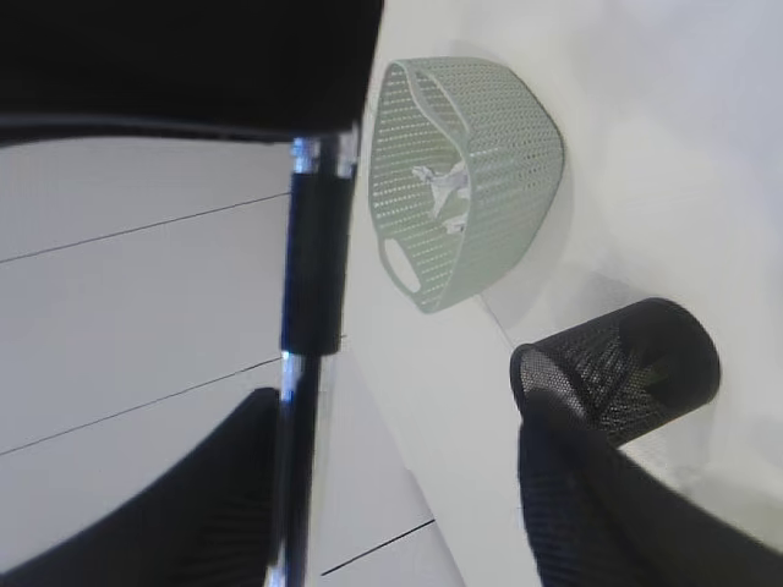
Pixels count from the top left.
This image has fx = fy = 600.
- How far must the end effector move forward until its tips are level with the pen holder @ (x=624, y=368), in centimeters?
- Roughly 22cm.
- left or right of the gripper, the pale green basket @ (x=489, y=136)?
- Right, that's it.
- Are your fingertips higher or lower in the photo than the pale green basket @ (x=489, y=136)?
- The fingertips are lower in the photo.
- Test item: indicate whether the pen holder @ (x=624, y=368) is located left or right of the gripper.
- right
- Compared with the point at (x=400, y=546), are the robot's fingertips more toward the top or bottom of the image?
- The robot's fingertips are closer to the top edge than the point at (x=400, y=546).
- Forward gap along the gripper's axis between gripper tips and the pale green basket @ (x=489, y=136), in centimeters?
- 32cm or so.
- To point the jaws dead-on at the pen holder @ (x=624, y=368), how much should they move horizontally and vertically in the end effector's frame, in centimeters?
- You'd move 14cm right and 11cm down.
